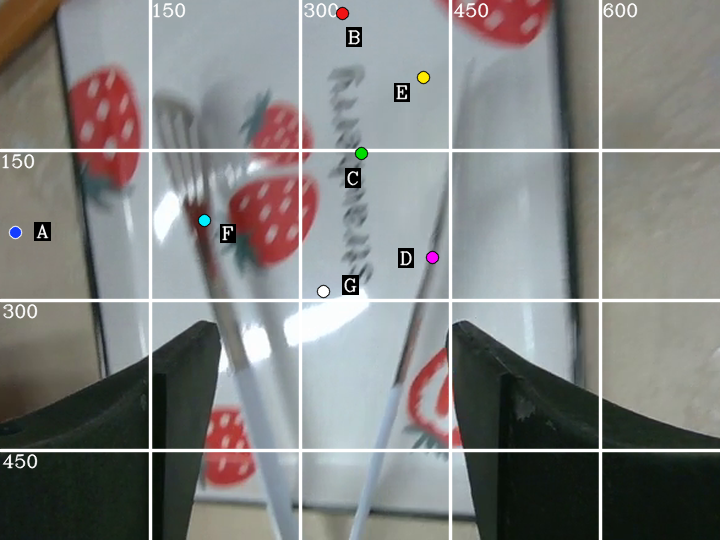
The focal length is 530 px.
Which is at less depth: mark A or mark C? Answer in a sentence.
Mark C is closest.
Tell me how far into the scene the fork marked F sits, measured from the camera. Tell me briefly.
Maybe 29.8cm.
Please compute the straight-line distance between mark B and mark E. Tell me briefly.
Approximately 5.4cm.
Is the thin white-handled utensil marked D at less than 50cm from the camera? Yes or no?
Yes.
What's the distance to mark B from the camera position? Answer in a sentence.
The camera is 26.7cm from mark B.
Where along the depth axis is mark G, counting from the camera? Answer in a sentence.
Its depth is about 28.4cm.
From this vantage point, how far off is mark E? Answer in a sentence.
I'd say 26.0cm.
